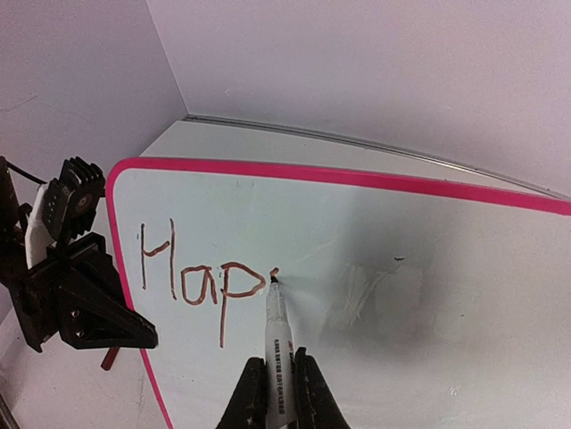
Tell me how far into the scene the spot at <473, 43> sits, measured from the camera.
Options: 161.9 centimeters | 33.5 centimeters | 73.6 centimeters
33.5 centimeters

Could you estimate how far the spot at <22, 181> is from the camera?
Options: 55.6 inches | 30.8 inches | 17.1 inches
17.1 inches

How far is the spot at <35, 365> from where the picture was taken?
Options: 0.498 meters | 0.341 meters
0.341 meters

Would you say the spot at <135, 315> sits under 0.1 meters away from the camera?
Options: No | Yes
No

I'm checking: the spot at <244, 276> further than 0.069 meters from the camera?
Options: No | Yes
Yes

